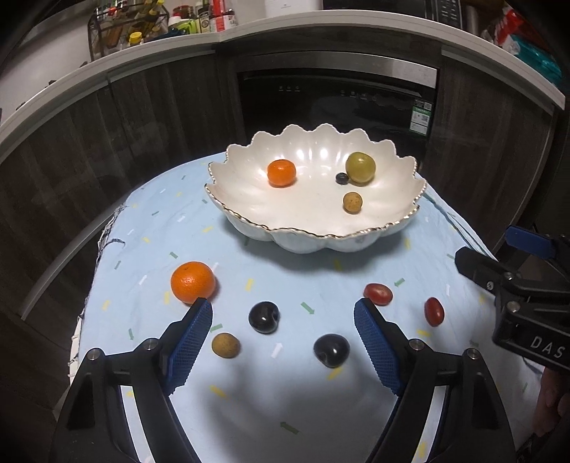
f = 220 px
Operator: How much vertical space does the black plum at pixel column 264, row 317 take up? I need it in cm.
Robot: 2.0 cm
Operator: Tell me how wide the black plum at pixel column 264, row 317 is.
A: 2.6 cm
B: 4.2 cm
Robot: A: 2.6 cm
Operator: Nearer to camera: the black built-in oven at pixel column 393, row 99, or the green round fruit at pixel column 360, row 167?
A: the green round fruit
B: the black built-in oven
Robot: A: the green round fruit
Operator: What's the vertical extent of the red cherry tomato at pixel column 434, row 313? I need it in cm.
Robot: 1.6 cm
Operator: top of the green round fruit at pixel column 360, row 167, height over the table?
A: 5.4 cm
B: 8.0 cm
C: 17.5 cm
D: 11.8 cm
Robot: A: 5.4 cm
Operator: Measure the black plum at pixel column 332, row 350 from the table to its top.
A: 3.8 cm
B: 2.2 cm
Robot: B: 2.2 cm
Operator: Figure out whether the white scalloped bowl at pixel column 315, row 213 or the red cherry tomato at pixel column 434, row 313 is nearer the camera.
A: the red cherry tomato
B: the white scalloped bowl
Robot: A: the red cherry tomato
